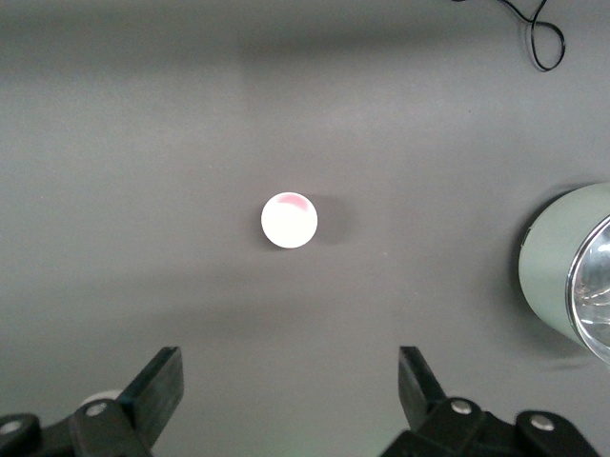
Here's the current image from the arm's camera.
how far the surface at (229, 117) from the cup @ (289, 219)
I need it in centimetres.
about 18.0 cm
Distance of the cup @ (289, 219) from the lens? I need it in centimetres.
about 57.9 cm
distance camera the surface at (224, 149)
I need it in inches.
about 22.3 in
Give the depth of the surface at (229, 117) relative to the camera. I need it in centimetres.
about 55.9 cm
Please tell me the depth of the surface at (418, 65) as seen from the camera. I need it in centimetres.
about 54.6 cm
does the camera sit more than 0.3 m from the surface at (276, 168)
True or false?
true
